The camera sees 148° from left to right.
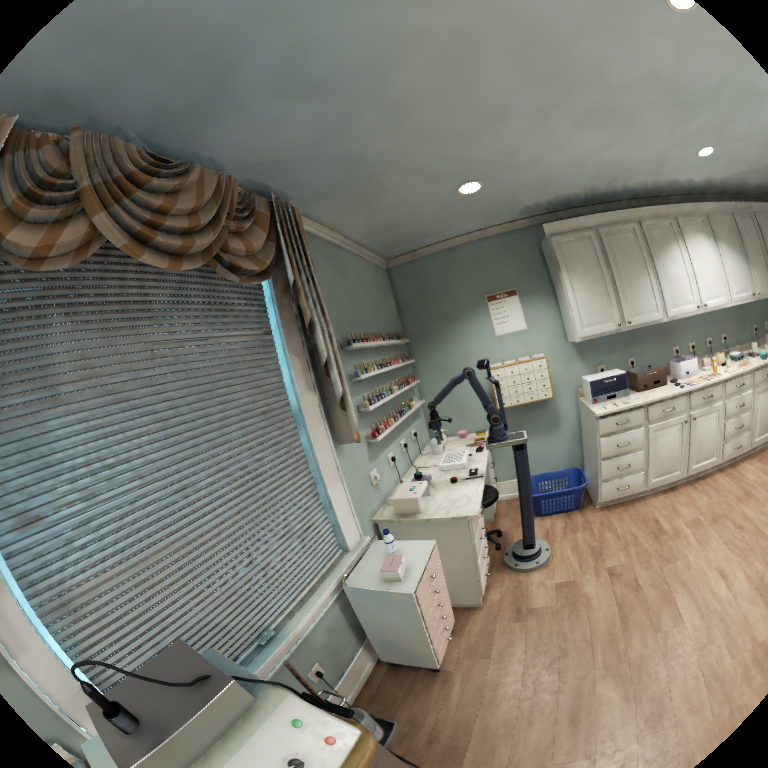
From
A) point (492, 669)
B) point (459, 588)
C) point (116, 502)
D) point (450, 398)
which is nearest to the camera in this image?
point (116, 502)

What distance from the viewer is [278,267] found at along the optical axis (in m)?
1.293

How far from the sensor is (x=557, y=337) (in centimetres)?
231.1

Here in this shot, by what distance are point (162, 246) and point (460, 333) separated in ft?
8.000

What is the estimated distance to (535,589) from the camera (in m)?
1.421

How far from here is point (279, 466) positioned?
1127 millimetres

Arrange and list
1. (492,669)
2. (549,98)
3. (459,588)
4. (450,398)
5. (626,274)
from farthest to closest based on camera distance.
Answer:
(450,398) > (626,274) > (459,588) > (492,669) > (549,98)

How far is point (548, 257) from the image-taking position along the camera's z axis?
2102 millimetres

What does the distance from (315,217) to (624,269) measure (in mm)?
2338

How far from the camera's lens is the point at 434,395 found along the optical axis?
2.835 m

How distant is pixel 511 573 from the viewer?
1.659m

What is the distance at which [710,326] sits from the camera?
5.246ft

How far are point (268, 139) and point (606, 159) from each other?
201.5 centimetres

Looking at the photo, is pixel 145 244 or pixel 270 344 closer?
pixel 145 244

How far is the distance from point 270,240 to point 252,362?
1.719 ft

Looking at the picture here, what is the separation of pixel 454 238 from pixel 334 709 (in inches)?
121.36

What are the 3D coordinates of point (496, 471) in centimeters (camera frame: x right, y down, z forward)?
(111.3, 86.5, 271.2)

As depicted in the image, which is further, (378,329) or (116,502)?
(378,329)

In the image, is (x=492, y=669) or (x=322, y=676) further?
(x=492, y=669)

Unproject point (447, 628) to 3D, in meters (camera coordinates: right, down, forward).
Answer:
(0.323, 1.242, 1.129)

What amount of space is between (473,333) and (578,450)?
5.006 feet

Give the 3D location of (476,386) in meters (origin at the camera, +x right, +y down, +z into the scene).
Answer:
(0.544, 0.015, 1.693)

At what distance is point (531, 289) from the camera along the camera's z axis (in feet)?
7.643
